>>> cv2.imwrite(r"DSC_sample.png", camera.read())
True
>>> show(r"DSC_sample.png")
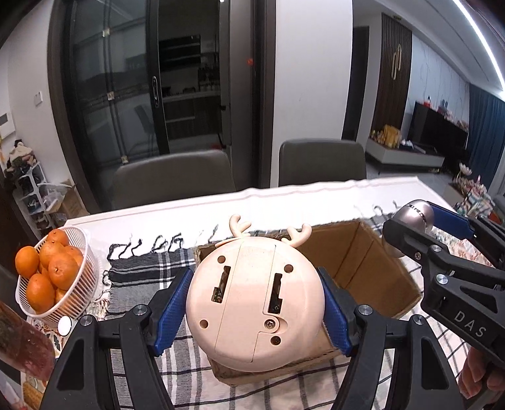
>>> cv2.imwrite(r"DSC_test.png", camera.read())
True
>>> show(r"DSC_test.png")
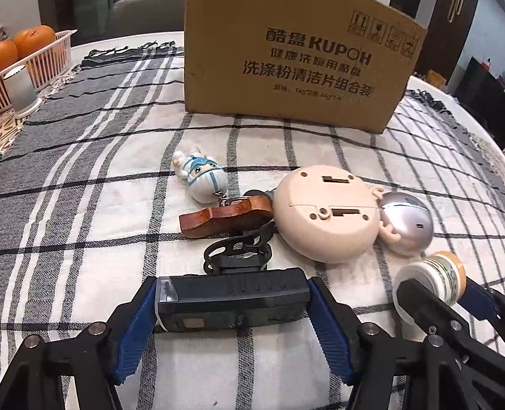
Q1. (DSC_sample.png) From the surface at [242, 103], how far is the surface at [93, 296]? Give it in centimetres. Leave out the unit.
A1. 146.6

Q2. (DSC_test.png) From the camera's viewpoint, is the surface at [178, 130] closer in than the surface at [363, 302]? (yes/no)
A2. No.

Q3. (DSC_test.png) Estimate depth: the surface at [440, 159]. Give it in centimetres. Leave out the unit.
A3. 28.1

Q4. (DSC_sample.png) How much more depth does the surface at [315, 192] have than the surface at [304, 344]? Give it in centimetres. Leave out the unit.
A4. 51.0

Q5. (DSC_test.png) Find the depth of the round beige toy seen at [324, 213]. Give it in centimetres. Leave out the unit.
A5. 13.6

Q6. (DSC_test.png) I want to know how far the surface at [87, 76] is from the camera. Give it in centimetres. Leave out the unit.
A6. 28.8

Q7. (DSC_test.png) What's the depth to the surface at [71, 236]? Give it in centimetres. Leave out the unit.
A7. 13.2

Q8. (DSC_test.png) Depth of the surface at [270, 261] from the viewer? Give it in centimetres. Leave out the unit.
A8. 14.6

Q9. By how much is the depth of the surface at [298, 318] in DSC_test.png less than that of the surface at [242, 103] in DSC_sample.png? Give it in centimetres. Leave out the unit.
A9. 126.5

